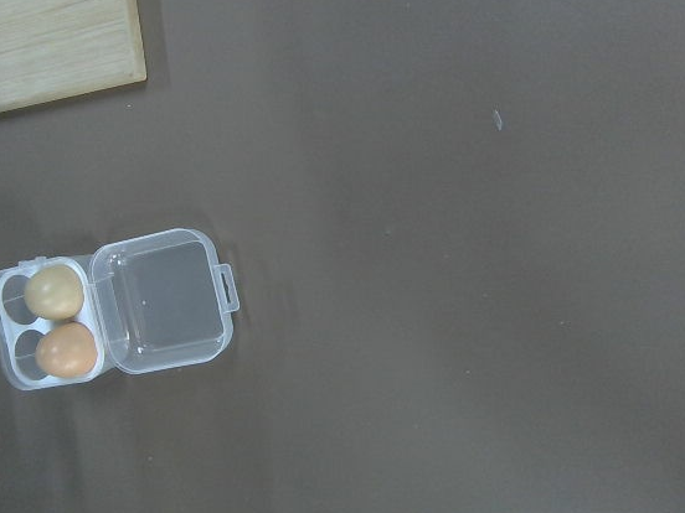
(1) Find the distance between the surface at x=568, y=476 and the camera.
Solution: Around 38.6 cm
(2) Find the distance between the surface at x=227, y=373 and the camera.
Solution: Around 45.3 cm
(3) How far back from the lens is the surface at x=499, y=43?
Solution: Around 36.7 cm
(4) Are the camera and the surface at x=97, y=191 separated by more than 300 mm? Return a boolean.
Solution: True
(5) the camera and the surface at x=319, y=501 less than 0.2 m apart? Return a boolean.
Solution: False
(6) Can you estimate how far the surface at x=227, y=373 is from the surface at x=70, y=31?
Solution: Around 29.4 cm
